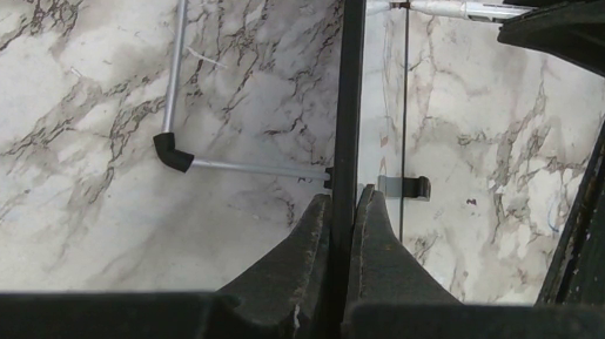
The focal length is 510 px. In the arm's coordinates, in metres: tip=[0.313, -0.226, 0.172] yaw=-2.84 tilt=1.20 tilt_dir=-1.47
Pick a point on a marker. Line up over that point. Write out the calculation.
Marker: pixel (474, 11)
Spot straight below the gripper: (221, 242)
Error right in the picture ~ 0.097 m
Error up in the picture ~ 0.115 m
Picture right, in the arm's axes = (cos(yaw), sin(yaw)) = (cos(-2.84), sin(-2.84)) = (-0.955, -0.297)
Picture up, in the arm's axes = (-sin(yaw), cos(yaw)) = (0.297, -0.955)
Move = error right * picture right + error up * picture up = 0.097 * (-0.955, -0.297) + 0.115 * (0.297, -0.955) = (-0.058, -0.139) m
Goal = tip + move = (0.313, -0.226) + (-0.058, -0.139) = (0.255, -0.365) m
Length of the move = sqrt((-0.058)**2 + (-0.139)**2) = 0.151 m
Lined up to begin with (within 0.02 m)? 0.151 >= 0.02, so no
